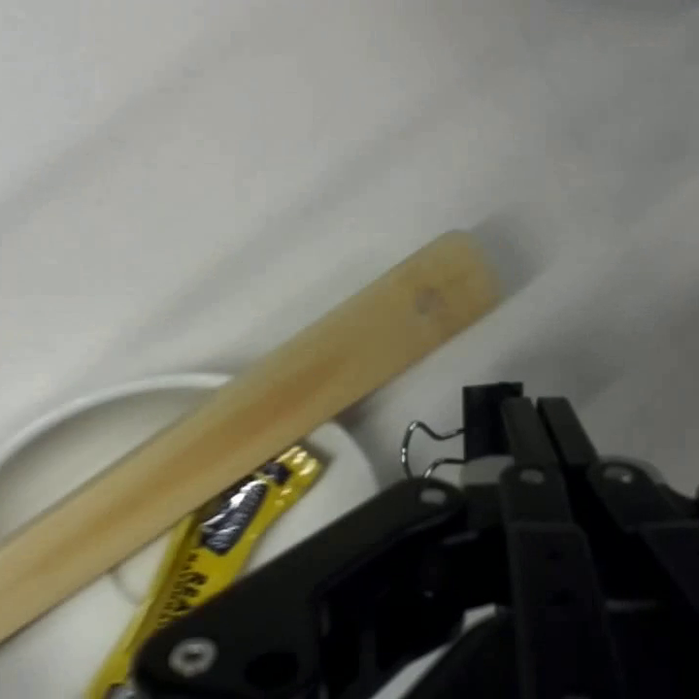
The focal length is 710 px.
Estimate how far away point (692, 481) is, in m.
0.290
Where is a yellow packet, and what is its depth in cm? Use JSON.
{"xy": [211, 552], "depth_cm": 19.8}
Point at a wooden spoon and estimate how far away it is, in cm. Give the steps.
Pixel: (271, 398)
Edges: (123, 458), (170, 526)
Size in pixels = √((170 - 123)² + (526 - 458)²) = 83 px
Actual size ≈ 2.1 cm
Depth = focal length · actual size / size in pixels = 710 · 2.1 / 83 = 18.0 cm
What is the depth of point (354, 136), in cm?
19.6
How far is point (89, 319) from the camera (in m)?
0.184
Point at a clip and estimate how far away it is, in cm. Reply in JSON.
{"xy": [486, 416], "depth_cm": 18.8}
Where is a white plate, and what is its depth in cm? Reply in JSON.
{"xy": [77, 426], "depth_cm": 18.3}
